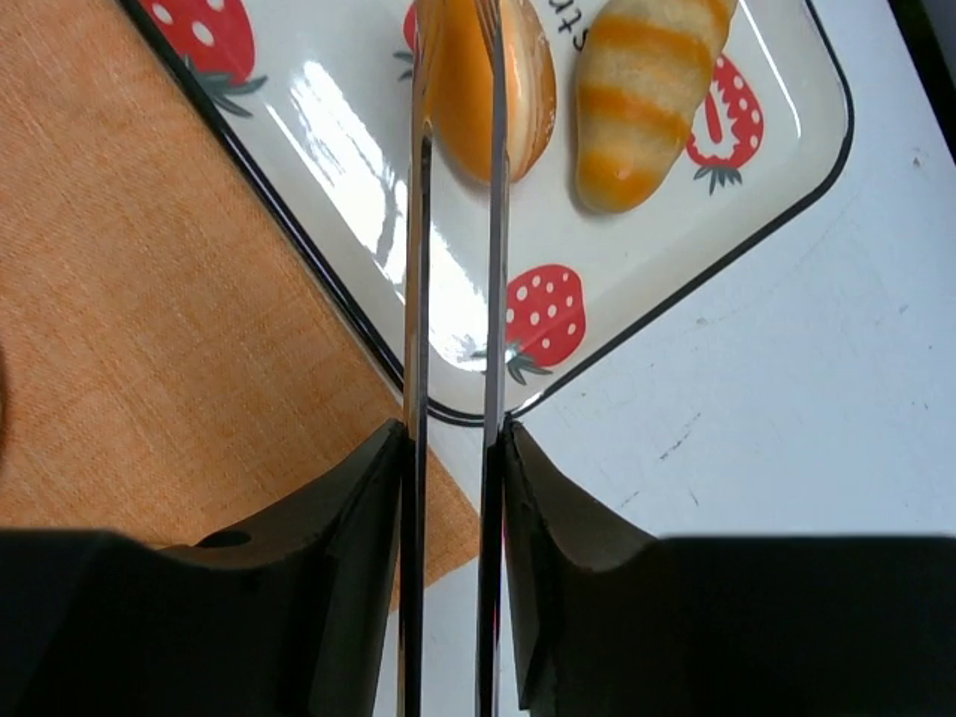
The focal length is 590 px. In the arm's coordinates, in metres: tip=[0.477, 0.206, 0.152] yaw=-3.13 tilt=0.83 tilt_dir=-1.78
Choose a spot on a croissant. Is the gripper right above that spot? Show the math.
Croissant: at (649, 56)
Where the gripper would land: (404, 383)
Offset right in the picture ~ 0.098 m
Offset up in the picture ~ 0.139 m
Picture right, in the arm's axes = (cos(yaw), sin(yaw)) = (cos(-3.13), sin(-3.13)) = (-1.000, -0.012)
Picture up, in the arm's axes = (-sin(yaw), cos(yaw)) = (0.012, -1.000)
Move = offset right * picture right + offset up * picture up = 0.098 * (-1.000, -0.012) + 0.139 * (0.012, -1.000) = (-0.096, -0.140) m
New position = tip + move = (0.477, 0.206) + (-0.096, -0.140) = (0.381, 0.066) m
Distance to move = sqrt((-0.096)**2 + (-0.140)**2) = 0.170 m
Lined up (within 0.02 m)? 0.170 >= 0.02, so no
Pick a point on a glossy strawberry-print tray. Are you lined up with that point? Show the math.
Glossy strawberry-print tray: at (300, 82)
Where the gripper would land: (404, 383)
Offset right in the picture ~ -0.044 m
Offset up in the picture ~ 0.129 m
Picture right, in the arm's axes = (cos(yaw), sin(yaw)) = (cos(-3.13), sin(-3.13)) = (-1.000, -0.012)
Picture up, in the arm's axes = (-sin(yaw), cos(yaw)) = (0.012, -1.000)
Move = offset right * picture right + offset up * picture up = -0.044 * (-1.000, -0.012) + 0.129 * (0.012, -1.000) = (0.046, -0.128) m
New position = tip + move = (0.477, 0.206) + (0.046, -0.128) = (0.523, 0.078) m
Distance to move = sqrt(0.046**2 + (-0.128)**2) = 0.136 m
Lined up (within 0.02 m)? 0.136 >= 0.02, so no
